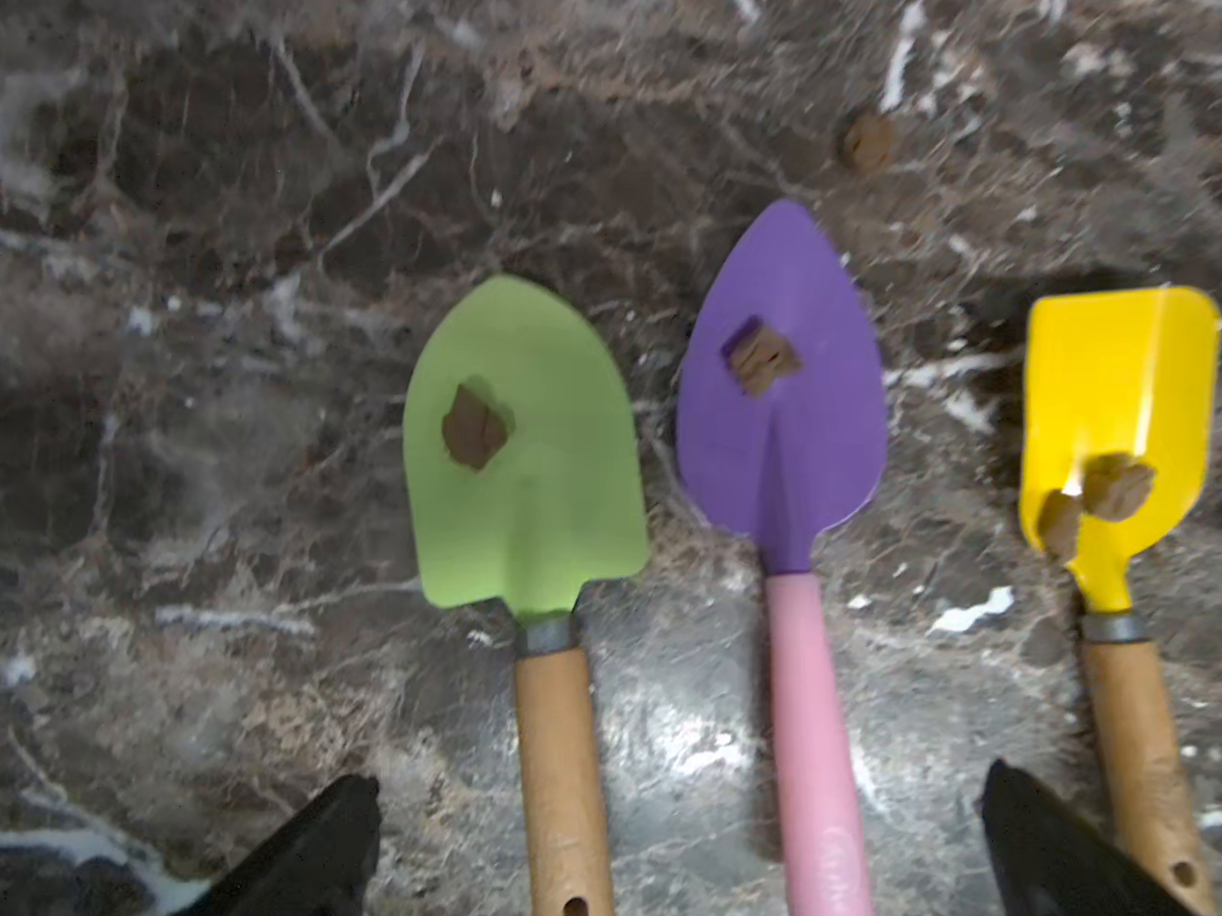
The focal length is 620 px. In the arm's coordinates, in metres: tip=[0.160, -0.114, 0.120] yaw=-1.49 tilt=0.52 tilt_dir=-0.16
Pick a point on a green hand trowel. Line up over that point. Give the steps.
Green hand trowel: pixel (526, 500)
Spot straight below the gripper: (628, 623)
Error right in the image: about -0.032 m
Error up in the image: about 0.039 m
Image right, in the arm's axes = (cos(yaw), sin(yaw)) = (cos(-1.49), sin(-1.49)) = (0.081, -0.997)
Image up, in the arm's axes = (-sin(yaw), cos(yaw)) = (0.997, 0.081)
Move = error right * image right + error up * image up = -0.032 * (0.081, -0.997) + 0.039 * (0.997, 0.081) = (0.036, 0.035) m
New position = tip + move = (0.160, -0.114) + (0.036, 0.035) = (0.196, -0.079) m
Distance to move = sqrt(0.036^2 + 0.035^2) = 0.050 m
Already lined up (within 0.02 m)? 0.050 >= 0.02, so no
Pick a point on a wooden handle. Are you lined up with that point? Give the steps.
Wooden handle: pixel (1137, 729)
Spot straight below the gripper: (628, 623)
Error right in the image: about 0.162 m
Error up in the image: about -0.032 m
Image right, in the arm's axes = (cos(yaw), sin(yaw)) = (cos(-1.49), sin(-1.49)) = (0.081, -0.997)
Image up, in the arm's axes = (-sin(yaw), cos(yaw)) = (0.997, 0.081)
Move = error right * image right + error up * image up = 0.162 * (0.081, -0.997) + (-0.032) * (0.997, 0.081) = (-0.019, -0.164) m
New position = tip + move = (0.160, -0.114) + (-0.019, -0.164) = (0.141, -0.278) m
Distance to move = sqrt((-0.019)^2 + (-0.164)^2) = 0.165 m
Lined up (within 0.02 m)? 0.165 >= 0.02, so no
